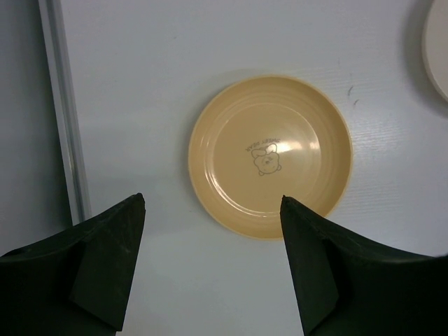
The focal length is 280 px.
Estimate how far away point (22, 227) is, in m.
0.33
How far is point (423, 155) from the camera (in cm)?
36.0
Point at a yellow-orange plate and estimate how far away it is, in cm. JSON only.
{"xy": [271, 138], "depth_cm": 34.5}
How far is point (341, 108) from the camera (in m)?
0.35
